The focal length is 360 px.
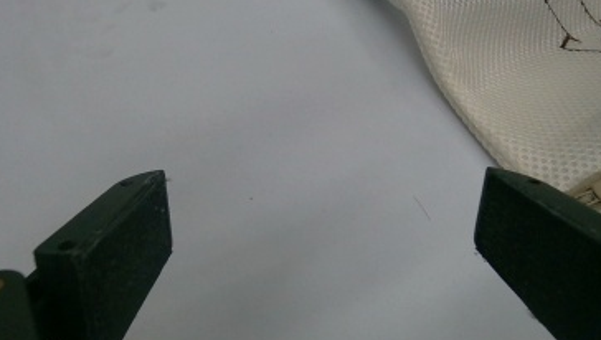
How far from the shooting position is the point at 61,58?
205 millimetres

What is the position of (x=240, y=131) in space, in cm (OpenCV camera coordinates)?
(-3.2, -2.1, 18.9)

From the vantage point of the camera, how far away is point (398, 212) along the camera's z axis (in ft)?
0.567

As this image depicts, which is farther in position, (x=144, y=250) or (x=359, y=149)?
(x=359, y=149)

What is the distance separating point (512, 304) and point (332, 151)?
105 mm

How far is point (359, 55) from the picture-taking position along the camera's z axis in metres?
0.225

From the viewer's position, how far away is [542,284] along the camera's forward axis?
76 millimetres

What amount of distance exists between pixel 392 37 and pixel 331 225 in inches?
5.56

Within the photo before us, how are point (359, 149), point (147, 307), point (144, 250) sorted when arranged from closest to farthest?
1. point (144, 250)
2. point (147, 307)
3. point (359, 149)

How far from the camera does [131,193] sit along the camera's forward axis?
7.9cm

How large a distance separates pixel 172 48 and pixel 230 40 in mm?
36

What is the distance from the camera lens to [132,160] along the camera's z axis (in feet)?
0.572

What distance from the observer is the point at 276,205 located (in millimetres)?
169

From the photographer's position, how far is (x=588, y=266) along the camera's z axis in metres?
0.065

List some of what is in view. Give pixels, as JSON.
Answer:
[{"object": "mesh bag", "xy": [530, 58]}]

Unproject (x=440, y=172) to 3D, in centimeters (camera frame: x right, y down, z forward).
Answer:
(7.1, 0.1, 18.7)

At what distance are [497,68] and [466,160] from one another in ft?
0.238

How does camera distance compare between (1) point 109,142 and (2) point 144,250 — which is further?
(1) point 109,142
